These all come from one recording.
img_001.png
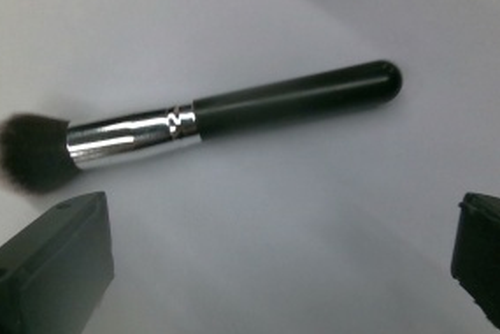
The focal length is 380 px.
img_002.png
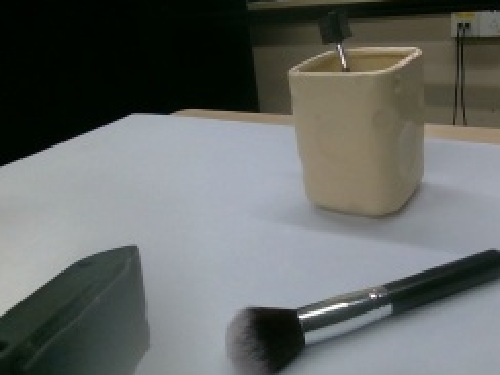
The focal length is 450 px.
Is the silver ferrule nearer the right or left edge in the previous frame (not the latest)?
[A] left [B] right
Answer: [A]
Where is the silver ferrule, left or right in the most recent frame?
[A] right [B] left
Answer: [A]
